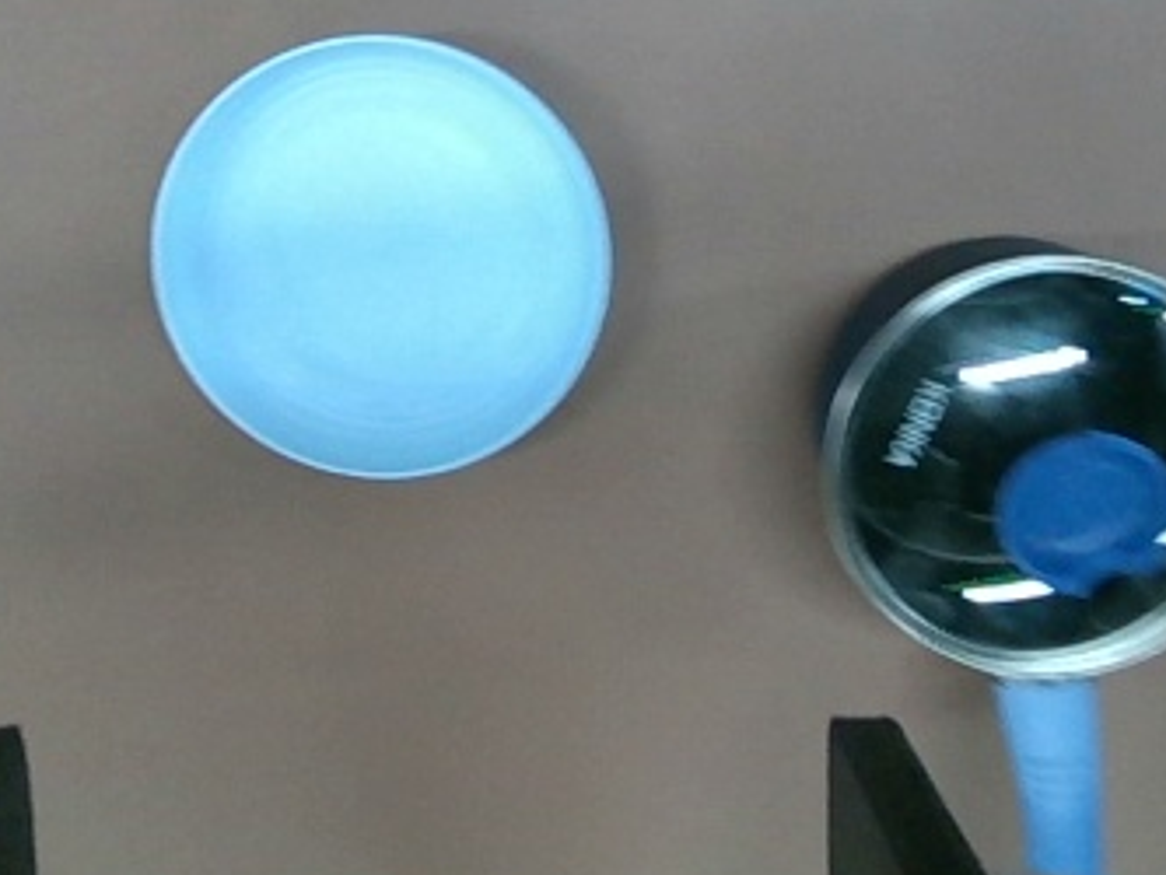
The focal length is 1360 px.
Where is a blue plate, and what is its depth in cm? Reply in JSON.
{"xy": [383, 239], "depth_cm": 60.8}
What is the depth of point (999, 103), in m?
0.58
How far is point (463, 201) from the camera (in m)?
0.60
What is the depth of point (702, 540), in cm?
62.9
